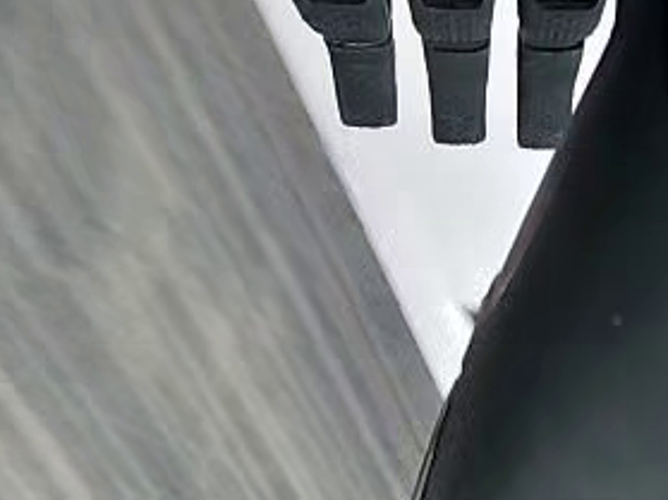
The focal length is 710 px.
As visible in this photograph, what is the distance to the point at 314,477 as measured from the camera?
79.6 centimetres

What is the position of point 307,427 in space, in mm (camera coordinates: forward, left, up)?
(784, 23, -181)

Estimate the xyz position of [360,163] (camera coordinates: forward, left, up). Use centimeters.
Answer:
(72.0, -2.6, 8.7)

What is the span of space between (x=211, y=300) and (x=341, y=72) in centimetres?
57.0

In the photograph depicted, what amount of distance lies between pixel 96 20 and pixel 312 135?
213 millimetres

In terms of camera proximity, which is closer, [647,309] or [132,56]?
[647,309]

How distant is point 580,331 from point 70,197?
64.4 centimetres

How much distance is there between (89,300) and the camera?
2.188 feet

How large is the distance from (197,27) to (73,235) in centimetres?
20.7

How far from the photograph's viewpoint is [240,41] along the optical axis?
0.70 metres

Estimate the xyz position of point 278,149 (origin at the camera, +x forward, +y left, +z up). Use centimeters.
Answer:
(72.8, 5.2, 10.1)

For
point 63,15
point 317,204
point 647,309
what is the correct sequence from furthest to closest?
point 317,204 → point 63,15 → point 647,309

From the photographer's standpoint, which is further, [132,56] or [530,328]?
[132,56]

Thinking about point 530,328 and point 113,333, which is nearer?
point 530,328

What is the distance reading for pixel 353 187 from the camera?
758mm

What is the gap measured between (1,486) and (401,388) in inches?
14.82

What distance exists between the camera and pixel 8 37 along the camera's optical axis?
612mm

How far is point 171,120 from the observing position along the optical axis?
676 millimetres

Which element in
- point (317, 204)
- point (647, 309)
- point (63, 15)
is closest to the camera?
point (647, 309)

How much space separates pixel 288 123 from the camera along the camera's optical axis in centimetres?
72.9

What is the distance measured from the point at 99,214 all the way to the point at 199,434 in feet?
0.73

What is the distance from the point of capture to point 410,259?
74.4 cm

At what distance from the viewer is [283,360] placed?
761mm
